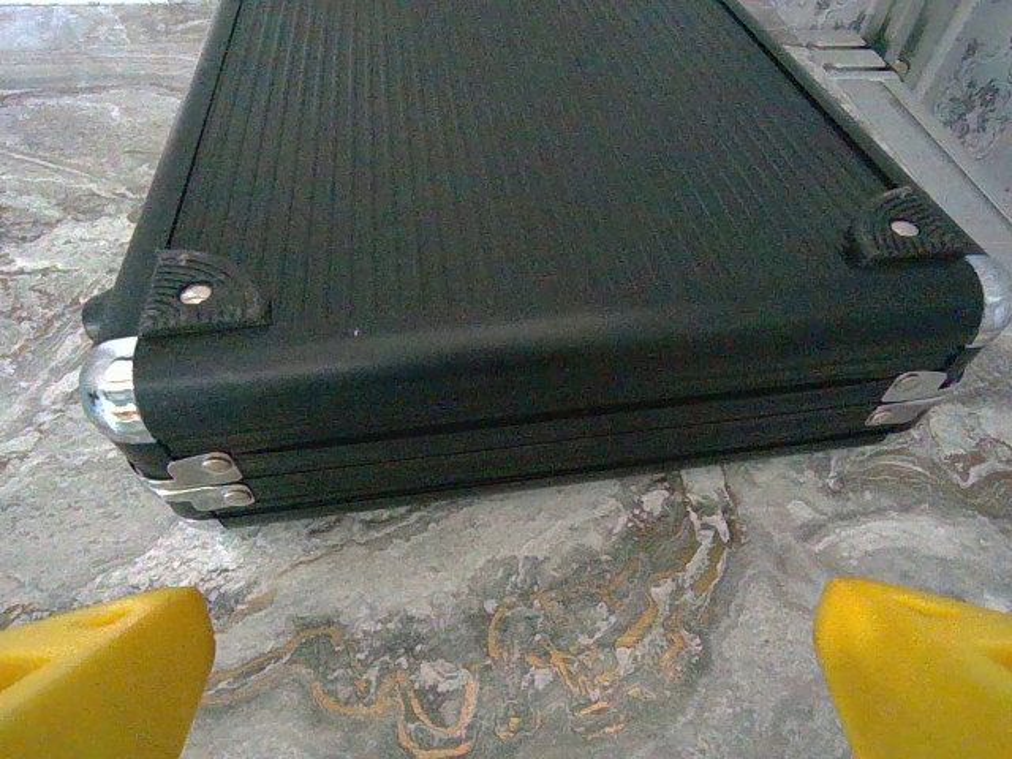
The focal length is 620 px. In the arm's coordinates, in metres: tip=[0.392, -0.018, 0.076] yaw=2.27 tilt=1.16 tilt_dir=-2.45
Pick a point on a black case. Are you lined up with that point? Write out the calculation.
Black case: at (503, 241)
Spot straight below the gripper: (511, 713)
Offset right in the image ≈ -0.002 m
Offset up in the image ≈ 0.085 m
Image right, in the arm's axes = (cos(yaw), sin(yaw)) = (cos(2.27), sin(2.27)) = (-0.644, 0.765)
Image up, in the arm's axes = (-sin(yaw), cos(yaw)) = (-0.765, -0.644)
Move = offset right × image right + offset up × image up = -0.002 × (-0.644, 0.765) + 0.085 × (-0.765, -0.644) = (-0.064, -0.056) m
Goal = tip + move = (0.392, -0.018) + (-0.064, -0.056) = (0.328, -0.074) m
Distance to move = √((-0.064)² + (-0.056)²) = 0.085 m
Lined up (within 0.02 m)? 0.085 ≥ 0.02, so no
